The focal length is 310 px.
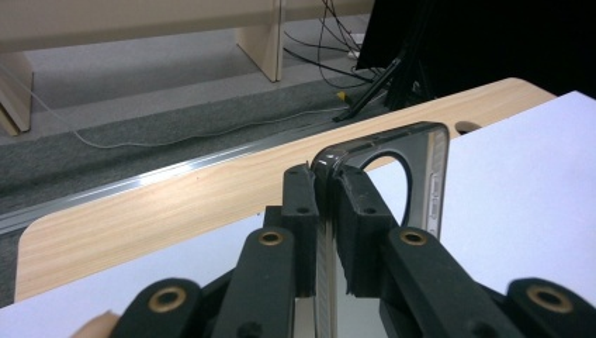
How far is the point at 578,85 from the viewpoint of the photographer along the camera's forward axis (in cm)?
93.4

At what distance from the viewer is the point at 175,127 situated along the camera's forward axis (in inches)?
55.74

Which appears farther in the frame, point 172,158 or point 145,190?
point 172,158

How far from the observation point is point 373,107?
5.372 feet

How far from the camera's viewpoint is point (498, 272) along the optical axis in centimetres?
26.8

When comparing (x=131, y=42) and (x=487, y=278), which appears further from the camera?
(x=131, y=42)

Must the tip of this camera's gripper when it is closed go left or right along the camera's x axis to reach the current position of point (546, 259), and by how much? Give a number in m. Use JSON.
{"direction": "right", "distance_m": 0.222}

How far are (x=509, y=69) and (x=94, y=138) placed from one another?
5.509 ft

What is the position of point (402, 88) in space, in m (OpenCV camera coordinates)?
(0.515, -0.397, 1.491)

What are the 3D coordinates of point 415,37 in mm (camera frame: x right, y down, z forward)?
(518, -579, 1334)

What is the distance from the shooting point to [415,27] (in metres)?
1.317

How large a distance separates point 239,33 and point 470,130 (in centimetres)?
180.3

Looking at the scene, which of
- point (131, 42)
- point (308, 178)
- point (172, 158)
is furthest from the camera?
point (131, 42)

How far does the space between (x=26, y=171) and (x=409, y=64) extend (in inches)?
65.42

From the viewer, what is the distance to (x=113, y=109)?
1.471 m

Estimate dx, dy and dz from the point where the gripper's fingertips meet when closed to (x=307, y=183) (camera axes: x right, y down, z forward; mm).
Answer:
(-7, -3, -15)

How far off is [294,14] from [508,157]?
4.596 ft

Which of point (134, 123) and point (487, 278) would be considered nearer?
point (487, 278)

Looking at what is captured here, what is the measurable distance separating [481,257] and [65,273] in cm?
36.6

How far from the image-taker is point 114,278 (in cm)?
23.8

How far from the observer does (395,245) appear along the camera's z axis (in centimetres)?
6.9

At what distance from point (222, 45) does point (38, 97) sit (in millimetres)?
1055

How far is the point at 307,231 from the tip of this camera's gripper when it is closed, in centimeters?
3.5

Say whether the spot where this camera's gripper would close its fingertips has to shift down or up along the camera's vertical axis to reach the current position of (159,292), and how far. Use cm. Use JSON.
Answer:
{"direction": "down", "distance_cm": 1.6}

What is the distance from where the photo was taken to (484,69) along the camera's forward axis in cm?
117.5

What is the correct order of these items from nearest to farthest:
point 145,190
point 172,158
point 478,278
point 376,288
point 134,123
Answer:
1. point 376,288
2. point 478,278
3. point 145,190
4. point 172,158
5. point 134,123

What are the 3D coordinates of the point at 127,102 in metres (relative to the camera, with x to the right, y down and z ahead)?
(-0.854, -0.336, 1.521)
